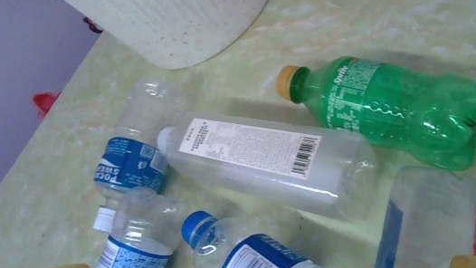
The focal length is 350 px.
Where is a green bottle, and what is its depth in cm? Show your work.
Position in the image: (426, 116)
Opposite edges: (371, 143), (394, 64)
Apparent size = sqrt((394 - 371)^2 + (143 - 64)^2) = 82 px
Actual size: about 5.6 cm
Depth = focal length * actual size / apparent size = 350 * 5.6 / 82 = 23.9 cm
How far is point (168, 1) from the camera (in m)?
0.352
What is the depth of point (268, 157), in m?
0.255
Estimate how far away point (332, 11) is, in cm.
36.9
